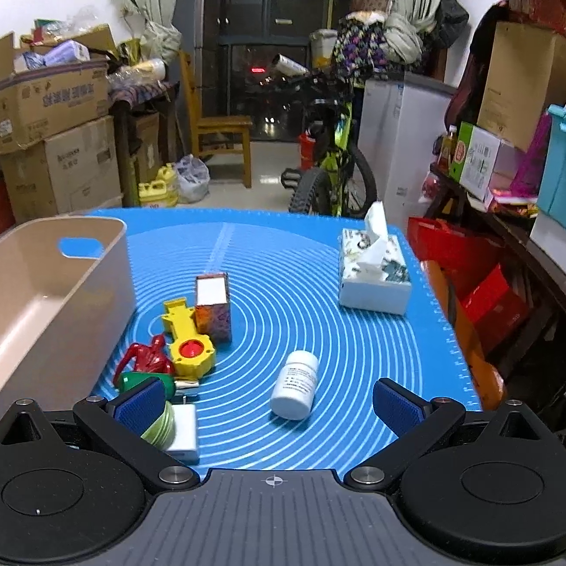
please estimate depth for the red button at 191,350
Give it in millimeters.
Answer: 324
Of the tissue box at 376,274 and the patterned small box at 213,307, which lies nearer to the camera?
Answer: patterned small box
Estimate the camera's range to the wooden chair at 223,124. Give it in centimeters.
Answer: 170.7
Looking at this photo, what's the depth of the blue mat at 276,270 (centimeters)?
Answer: 47.8
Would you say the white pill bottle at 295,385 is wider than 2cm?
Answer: Yes
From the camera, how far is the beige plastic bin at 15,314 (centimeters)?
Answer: 35.0
